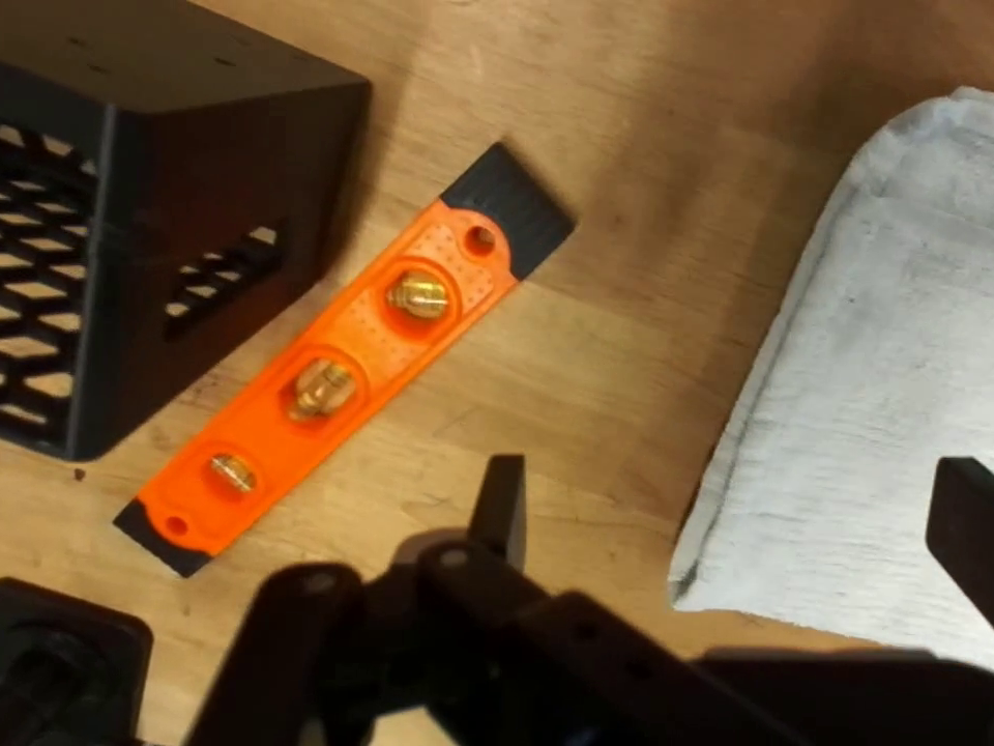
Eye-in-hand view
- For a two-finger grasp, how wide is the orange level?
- 3.9cm.
